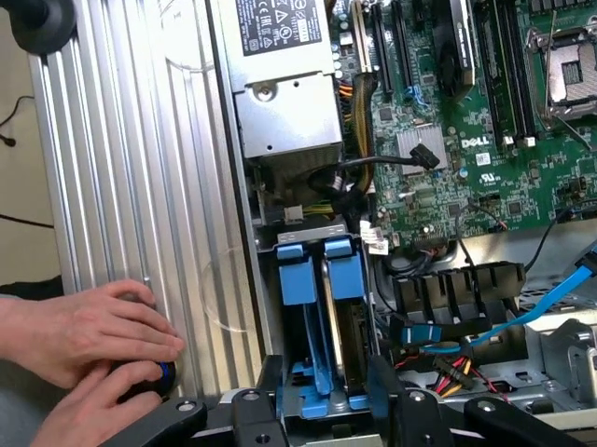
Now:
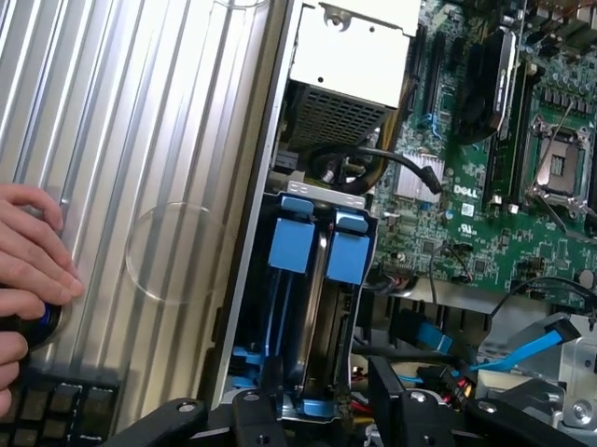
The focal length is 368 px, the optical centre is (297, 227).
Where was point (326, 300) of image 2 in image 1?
[343, 314]
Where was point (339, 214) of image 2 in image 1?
[326, 245]
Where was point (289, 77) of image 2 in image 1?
[244, 157]
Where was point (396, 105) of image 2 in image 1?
[340, 139]
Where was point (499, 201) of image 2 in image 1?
[510, 141]
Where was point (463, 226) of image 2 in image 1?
[483, 177]
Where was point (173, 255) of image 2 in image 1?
[238, 293]
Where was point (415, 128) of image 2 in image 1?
[402, 103]
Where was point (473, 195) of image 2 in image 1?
[484, 142]
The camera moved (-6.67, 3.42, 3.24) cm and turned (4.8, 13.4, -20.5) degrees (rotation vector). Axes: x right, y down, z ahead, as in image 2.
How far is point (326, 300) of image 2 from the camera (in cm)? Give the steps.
In image 1: (343, 314)
Lens distortion: small
With the camera's turn undone = (343, 314) rotated by (-4.8, -13.4, 20.5) degrees = (218, 343)
Disparity in x = 218 - 326 = -108 px
Pixels from centre = 218 - 297 = -79 px
Depth = (focal length * move right - pixels from centre * move ahead) / disparity = (368 * (-6.67) - (-79) * 3.24) / (-108) = (-2454.56 - (-255.96)) / (-108) = -2198.6 / (-108) = 20.4 cm
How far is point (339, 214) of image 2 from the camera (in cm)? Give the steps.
In image 1: (326, 245)
Lens distortion: small
With the camera's turn undone = (326, 245) rotated by (-4.8, -13.4, 20.5) degrees = (227, 270)
Disparity in x = 227 - 339 = -112 px
Pixels from centre = 227 - 297 = -70 px
Depth = (focal length * move right - pixels from centre * move ahead) / disparity = (368 * (-6.67) - (-70) * 3.24) / (-112) = (-2454.56 - (-226.8)) / (-112) = -2227.76 / (-112) = 19.9 cm
